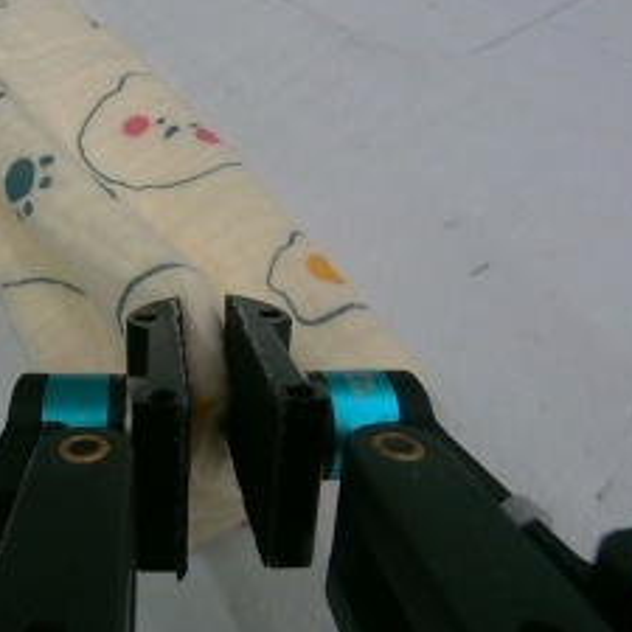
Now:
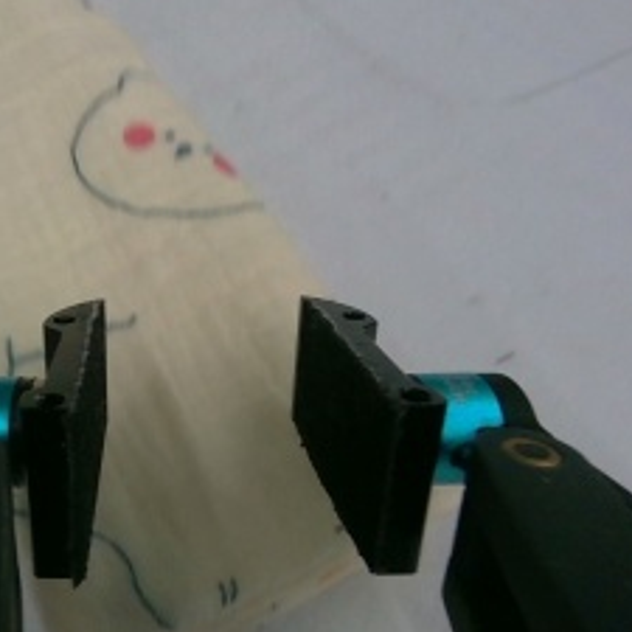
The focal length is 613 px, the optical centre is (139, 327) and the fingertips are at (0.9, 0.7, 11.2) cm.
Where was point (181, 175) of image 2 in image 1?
[169, 151]
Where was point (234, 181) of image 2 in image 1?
[220, 147]
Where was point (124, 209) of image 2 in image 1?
[122, 185]
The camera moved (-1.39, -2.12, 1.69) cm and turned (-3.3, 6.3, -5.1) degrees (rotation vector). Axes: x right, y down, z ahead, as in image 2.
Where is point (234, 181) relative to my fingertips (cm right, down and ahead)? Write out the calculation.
In image 1: (220, 147)
Lens distortion: small
With the camera's turn undone = (220, 147) rotated by (3.3, -6.3, 5.1) degrees = (170, 115)
Disparity in y = 115 - 181 = -66 px
Pixels from centre = 115 - 327 = -212 px
Depth = (focal length × move down - pixels from centre × move ahead) / disparity = (613 × (-2.12) - (-212) × 1.69) / (-66) = (-1299.56 - (-358.28)) / (-66) = -941.28 / (-66) = 14.3 cm
Right of the camera = (x - centre x) × depth / focal length = (234 - 139) × 14.3 / 613 = 2.2 cm
Down from the camera = (y - centre y) × depth / focal length = (181 - 327) × 14.3 / 613 = -3.4 cm
Offset = (right, down, depth) - fingertips = (2.2, -3.4, 14.3) - (0.9, 0.7, 11.2) = (1.3, -4.1, 3.1) cm
Would the fingertips close on that exact spot? no
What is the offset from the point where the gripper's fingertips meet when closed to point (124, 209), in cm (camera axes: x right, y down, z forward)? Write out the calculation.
In image 1: (122, 185)
Lens distortion: small
With the camera's turn undone = (122, 185) rotated by (3.3, -6.3, 5.1) degrees = (68, 142)
Disparity in y = 142 - 209 = -67 px
Pixels from centre = 142 - 327 = -185 px
Depth = (focal length × move down - pixels from centre × move ahead) / disparity = (613 × (-2.12) - (-185) × 1.69) / (-67) = (-1299.56 - (-312.65)) / (-67) = -986.91 / (-67) = 14.7 cm
Right of the camera = (x - centre x) × depth / focal length = (124 - 139) × 14.7 / 613 = -0.4 cm
Down from the camera = (y - centre y) × depth / focal length = (209 - 327) × 14.7 / 613 = -2.8 cm
Offset = (right, down, depth) - fingertips = (-0.4, -2.8, 14.7) - (0.9, 0.7, 11.2) = (-1.3, -3.5, 3.5) cm
Would the fingertips close on that exact spot? no
